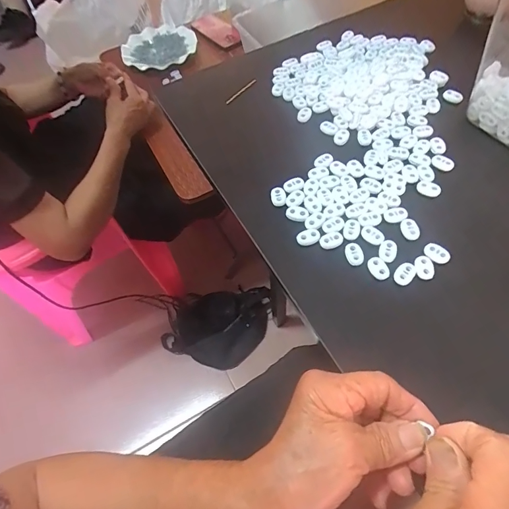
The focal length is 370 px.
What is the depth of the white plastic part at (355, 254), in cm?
33.7
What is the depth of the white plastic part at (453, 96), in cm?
44.1
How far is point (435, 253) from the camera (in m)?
0.330
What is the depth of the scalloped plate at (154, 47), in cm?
95.7
